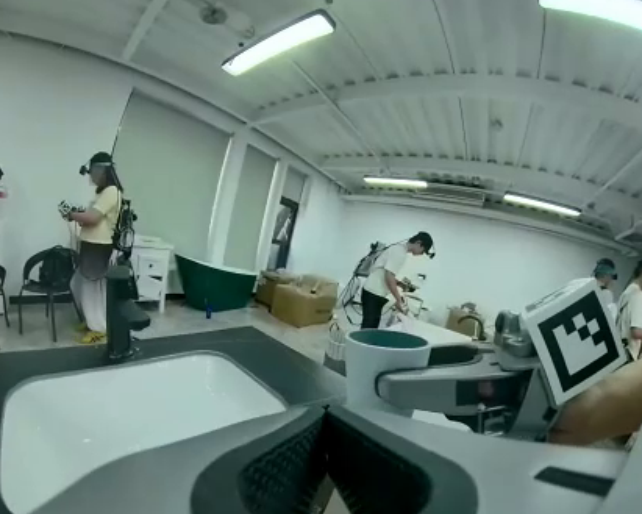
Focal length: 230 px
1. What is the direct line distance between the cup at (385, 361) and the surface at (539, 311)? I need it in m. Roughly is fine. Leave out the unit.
0.12
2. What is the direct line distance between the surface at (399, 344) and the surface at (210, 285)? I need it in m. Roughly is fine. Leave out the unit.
2.91
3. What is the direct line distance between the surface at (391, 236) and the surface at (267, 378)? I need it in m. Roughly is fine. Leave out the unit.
5.07
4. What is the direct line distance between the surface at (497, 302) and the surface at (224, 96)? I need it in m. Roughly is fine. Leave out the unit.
5.74
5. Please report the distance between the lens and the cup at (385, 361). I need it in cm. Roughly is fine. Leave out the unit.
18
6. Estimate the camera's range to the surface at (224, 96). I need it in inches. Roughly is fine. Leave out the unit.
113
